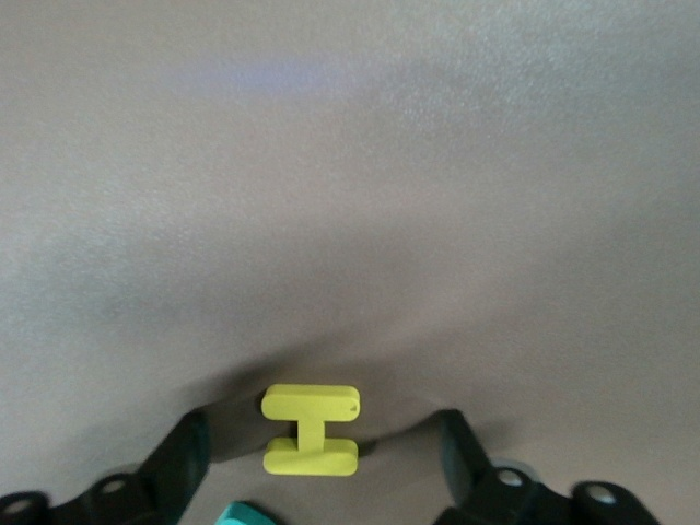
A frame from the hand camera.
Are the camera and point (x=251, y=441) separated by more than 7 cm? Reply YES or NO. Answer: YES
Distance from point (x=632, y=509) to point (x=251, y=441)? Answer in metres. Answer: Somewhere around 0.113 m.
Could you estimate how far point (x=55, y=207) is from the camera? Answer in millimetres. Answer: The camera is 132 mm from point (x=55, y=207).
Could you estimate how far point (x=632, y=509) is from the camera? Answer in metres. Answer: Point (x=632, y=509) sits about 0.092 m away.
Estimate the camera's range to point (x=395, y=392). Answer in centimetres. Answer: 14.3 cm from the camera.
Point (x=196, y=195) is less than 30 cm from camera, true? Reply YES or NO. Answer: YES
